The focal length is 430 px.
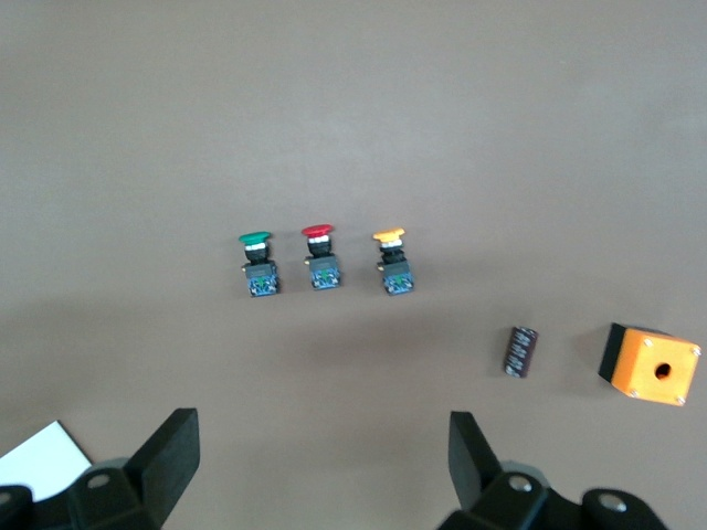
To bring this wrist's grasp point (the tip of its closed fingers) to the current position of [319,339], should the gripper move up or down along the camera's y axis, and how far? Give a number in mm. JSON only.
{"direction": "down", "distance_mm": 38}

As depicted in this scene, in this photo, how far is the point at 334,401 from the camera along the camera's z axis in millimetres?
584

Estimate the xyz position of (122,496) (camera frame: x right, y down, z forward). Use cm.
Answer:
(-5.9, 5.8, 10.6)

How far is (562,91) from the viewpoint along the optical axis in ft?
1.718

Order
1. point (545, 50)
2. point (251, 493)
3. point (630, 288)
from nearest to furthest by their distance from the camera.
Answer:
point (545, 50) → point (630, 288) → point (251, 493)

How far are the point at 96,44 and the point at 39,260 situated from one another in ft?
0.927

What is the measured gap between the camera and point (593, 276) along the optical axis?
1.833 feet

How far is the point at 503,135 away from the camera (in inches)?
20.93

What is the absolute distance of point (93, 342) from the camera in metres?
0.571

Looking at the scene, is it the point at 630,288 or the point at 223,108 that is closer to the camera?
the point at 223,108

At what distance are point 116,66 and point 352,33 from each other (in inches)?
11.49

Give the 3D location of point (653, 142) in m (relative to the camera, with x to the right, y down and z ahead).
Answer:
(0.374, -0.156, 0.533)

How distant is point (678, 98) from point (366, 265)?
1.444 feet

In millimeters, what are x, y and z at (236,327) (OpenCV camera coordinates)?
(-159, 81, 569)

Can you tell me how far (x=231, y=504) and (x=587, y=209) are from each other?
24.94 inches

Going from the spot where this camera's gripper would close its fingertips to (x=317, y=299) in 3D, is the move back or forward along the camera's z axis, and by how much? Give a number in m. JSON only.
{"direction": "forward", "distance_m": 0.399}

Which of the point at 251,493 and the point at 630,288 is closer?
the point at 630,288

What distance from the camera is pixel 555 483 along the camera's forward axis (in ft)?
1.981

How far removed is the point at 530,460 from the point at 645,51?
0.554 meters

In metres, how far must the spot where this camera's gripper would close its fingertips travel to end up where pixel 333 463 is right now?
0.486

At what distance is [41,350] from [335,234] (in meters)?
0.429

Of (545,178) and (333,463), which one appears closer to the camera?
(545,178)

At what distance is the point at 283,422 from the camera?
58.9 centimetres

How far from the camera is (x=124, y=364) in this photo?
1.890ft

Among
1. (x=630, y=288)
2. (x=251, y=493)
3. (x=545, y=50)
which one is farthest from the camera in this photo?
(x=251, y=493)

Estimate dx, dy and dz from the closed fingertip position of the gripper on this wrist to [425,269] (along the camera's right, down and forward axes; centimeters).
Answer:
(10.1, -5.5, 39.3)

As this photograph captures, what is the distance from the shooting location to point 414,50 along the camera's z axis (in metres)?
0.516
